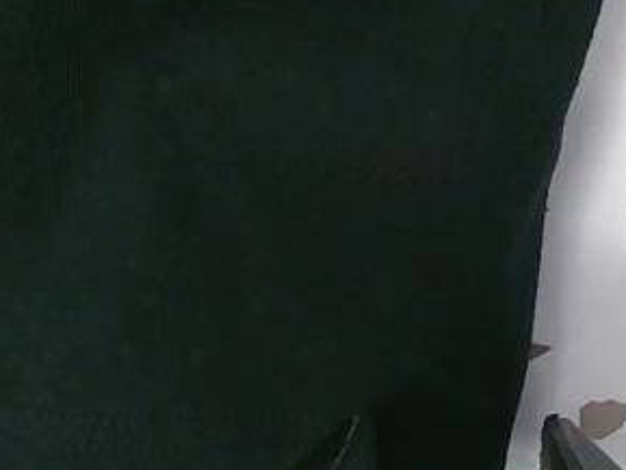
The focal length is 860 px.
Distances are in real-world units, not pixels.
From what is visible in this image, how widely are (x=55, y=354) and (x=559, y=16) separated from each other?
0.335ft

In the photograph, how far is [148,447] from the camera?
0.536 ft

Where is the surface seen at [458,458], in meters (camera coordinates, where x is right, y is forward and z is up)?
(0.026, 0.148, -0.040)

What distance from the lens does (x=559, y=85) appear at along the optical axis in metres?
0.117

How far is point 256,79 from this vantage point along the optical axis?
0.129m

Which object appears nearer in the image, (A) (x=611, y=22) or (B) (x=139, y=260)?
(A) (x=611, y=22)

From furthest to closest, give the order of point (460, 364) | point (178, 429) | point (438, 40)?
point (178, 429) > point (460, 364) > point (438, 40)

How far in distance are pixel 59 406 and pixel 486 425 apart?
78 millimetres

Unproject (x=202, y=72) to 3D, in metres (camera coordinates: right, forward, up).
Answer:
(-0.015, 0.131, 0.023)

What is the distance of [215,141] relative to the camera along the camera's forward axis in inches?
5.30

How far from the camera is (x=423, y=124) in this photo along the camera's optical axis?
0.123 meters

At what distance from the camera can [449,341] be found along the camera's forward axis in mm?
137

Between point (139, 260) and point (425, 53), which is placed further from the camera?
point (139, 260)

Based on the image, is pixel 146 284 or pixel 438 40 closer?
pixel 438 40

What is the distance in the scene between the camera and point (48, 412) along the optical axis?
0.539 feet

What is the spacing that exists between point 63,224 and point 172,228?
1.9cm

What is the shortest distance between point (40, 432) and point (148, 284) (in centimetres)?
4.3

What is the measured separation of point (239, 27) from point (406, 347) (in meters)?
0.055

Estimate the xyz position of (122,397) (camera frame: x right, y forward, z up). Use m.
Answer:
(-0.034, 0.158, -0.029)

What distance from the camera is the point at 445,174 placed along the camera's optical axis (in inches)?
4.91

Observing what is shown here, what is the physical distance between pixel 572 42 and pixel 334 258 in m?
0.048

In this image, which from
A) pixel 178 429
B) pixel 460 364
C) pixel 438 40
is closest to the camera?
pixel 438 40

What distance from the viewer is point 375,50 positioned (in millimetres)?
122
